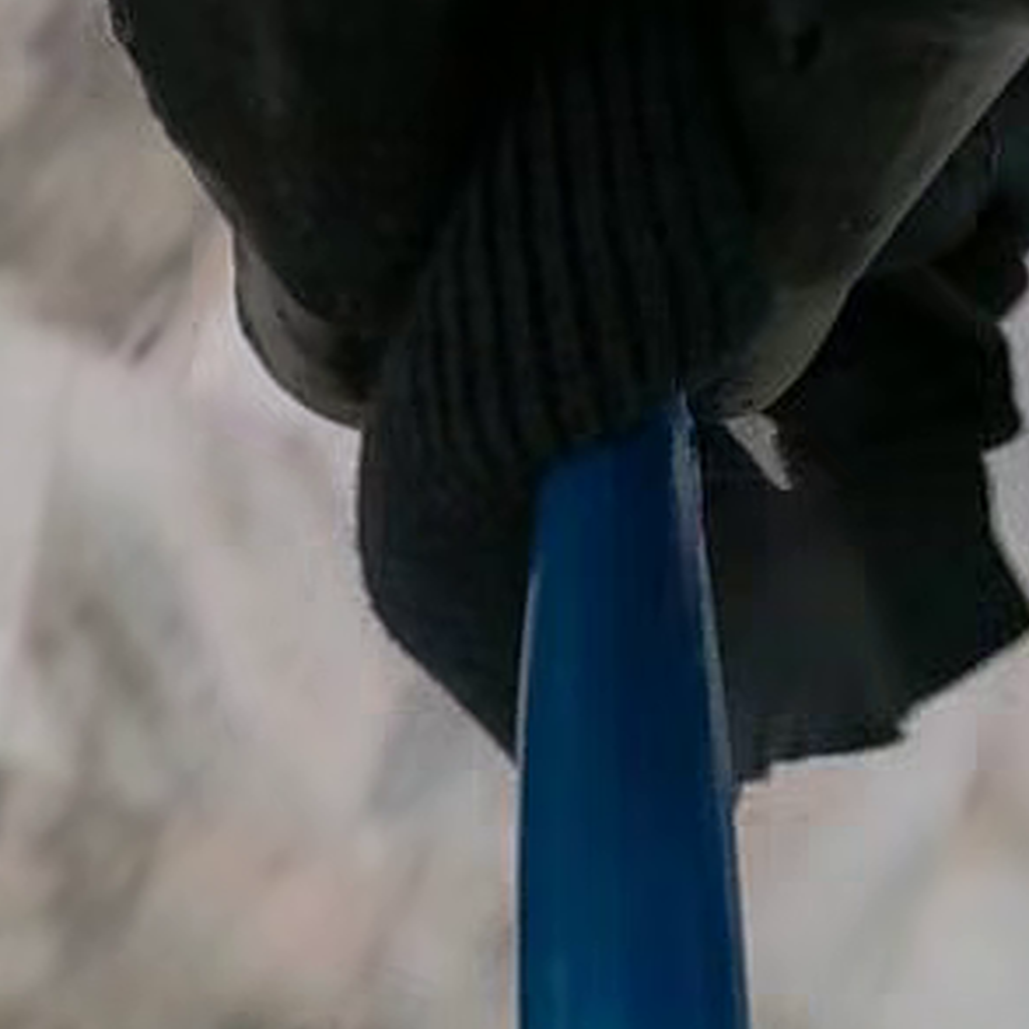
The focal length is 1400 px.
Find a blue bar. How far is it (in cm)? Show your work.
Position in the image: (631, 925)
Edge pixels: (522, 876), (731, 863)
Size in pixels = sqrt((731 - 522)^2 + (876 - 863)^2) = 209 px
Actual size ≈ 1.0 cm
Depth = focal length * actual size / size in pixels = 1400 * 1.0 / 209 = 6.7 cm
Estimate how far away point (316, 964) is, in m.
1.016
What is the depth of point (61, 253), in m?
1.012
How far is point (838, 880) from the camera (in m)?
0.860
